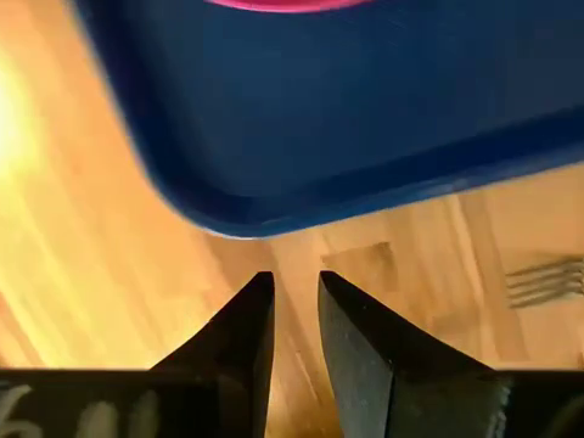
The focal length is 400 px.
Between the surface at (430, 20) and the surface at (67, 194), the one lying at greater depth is the surface at (67, 194).
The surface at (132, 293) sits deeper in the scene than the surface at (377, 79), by 0.100 meters.
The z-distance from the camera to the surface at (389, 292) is 0.261 meters.
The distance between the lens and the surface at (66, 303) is 0.337 meters.
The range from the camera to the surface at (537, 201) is 0.221 meters.
